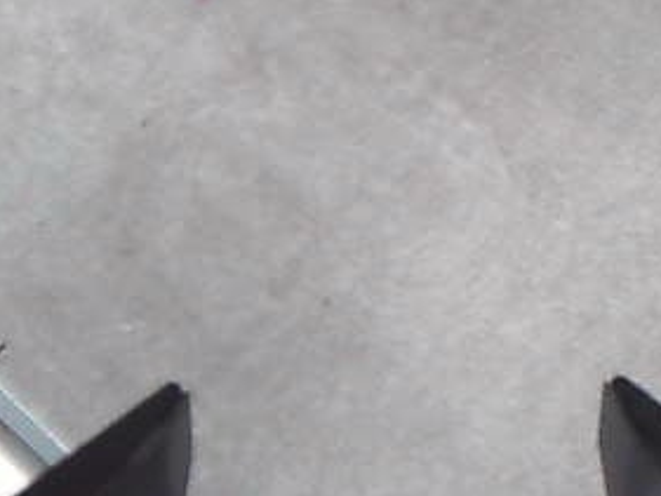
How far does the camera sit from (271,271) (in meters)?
0.334

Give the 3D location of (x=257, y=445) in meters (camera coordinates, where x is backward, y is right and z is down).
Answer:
(-0.322, -0.021, 0.058)

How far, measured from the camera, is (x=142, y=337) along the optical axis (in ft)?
1.131

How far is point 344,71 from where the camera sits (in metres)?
0.343

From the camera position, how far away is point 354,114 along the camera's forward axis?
1.108 feet

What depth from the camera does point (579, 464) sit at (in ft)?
0.943

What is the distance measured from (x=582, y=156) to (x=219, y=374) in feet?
0.422

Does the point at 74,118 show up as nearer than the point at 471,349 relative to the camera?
No

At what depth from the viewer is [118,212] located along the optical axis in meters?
0.361

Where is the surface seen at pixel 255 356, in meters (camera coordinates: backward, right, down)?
(-0.329, -0.023, 0.033)

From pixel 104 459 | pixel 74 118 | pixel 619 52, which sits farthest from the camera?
pixel 74 118

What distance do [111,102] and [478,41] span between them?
0.132 meters

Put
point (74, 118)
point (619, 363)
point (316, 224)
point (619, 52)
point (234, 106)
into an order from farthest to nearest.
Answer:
1. point (74, 118)
2. point (234, 106)
3. point (316, 224)
4. point (619, 52)
5. point (619, 363)

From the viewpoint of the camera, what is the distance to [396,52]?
0.338m

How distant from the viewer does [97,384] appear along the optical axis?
34.6cm

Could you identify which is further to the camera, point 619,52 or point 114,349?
point 114,349

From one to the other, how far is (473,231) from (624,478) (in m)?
0.207

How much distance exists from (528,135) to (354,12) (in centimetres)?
7.6

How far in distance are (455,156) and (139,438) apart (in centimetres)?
22.5

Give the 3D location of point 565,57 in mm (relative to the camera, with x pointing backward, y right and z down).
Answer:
(-318, 72, -58)

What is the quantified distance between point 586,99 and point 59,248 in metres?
0.182

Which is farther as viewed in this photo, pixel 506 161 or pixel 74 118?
pixel 74 118

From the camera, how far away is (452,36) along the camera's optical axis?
0.333 m
